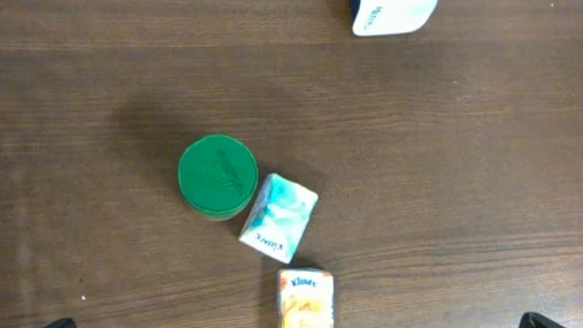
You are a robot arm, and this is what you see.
* **the teal packet @ <284, 205> to the green lid @ <218, 172> straight line (cm):** 8
* **the green lid @ <218, 172> width estimate (cm):** 6
* **depth reading for the teal packet @ <284, 205> (cm):** 42
